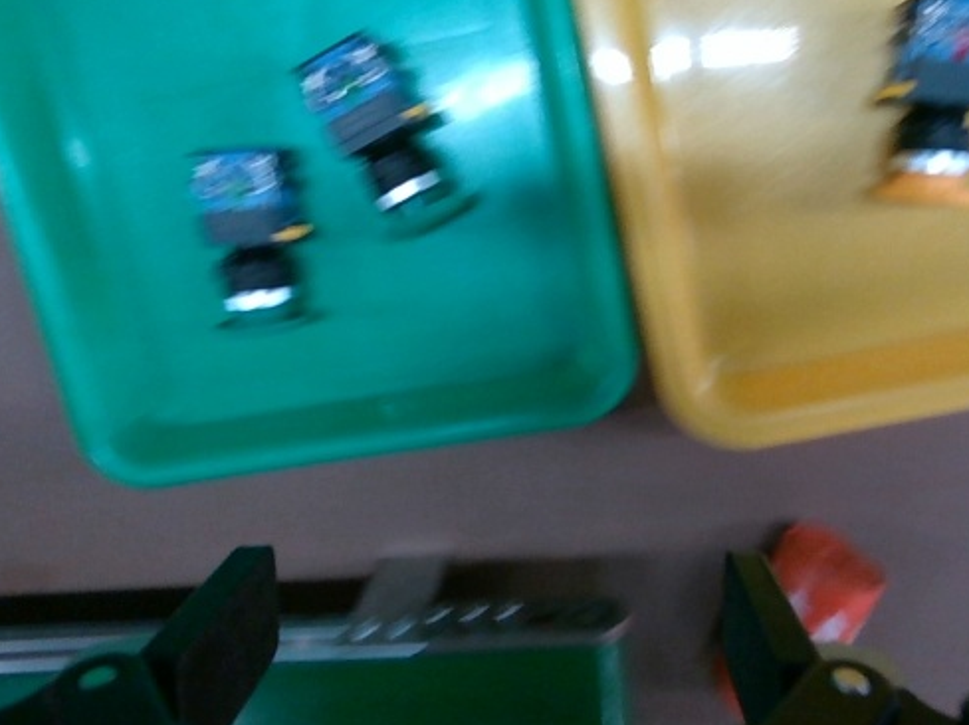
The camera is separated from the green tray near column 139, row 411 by 14.0 in.
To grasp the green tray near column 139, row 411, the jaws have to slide left.
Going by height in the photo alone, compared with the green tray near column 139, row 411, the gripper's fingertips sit lower.
